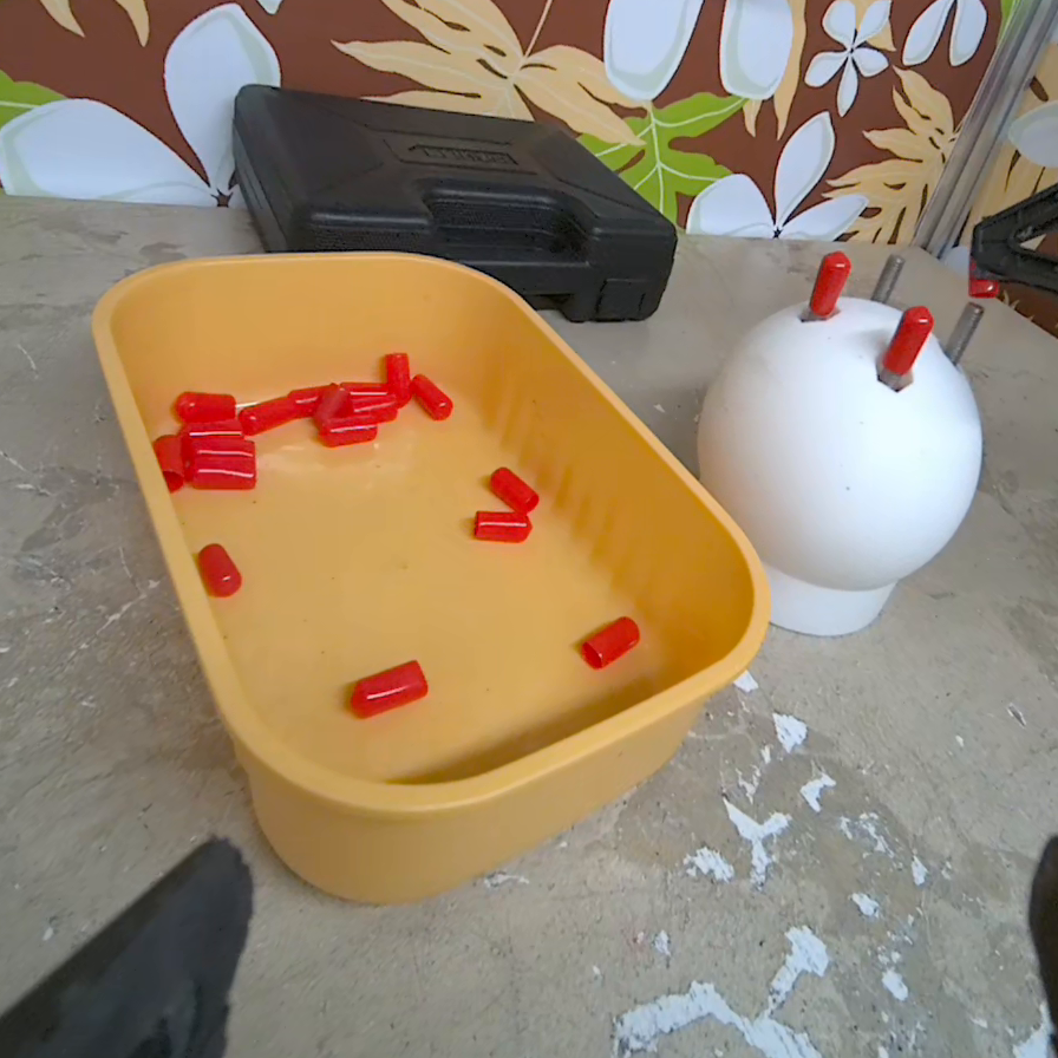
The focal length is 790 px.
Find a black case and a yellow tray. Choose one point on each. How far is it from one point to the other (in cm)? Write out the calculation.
Black case: pixel (485, 191), depth ≈ 46.5 cm
Yellow tray: pixel (399, 801), depth ≈ 16.8 cm
Difference in the image plane ≈ 21.1 cm
Depth difference = 46.5 − 16.8 = 29.7 cm
Total distance = √(difference in the image plane² + depth difference²) = √(21.1² + 29.7²) = 36.4 cm
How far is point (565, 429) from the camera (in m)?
0.34
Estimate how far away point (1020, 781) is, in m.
0.31
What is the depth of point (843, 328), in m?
0.30
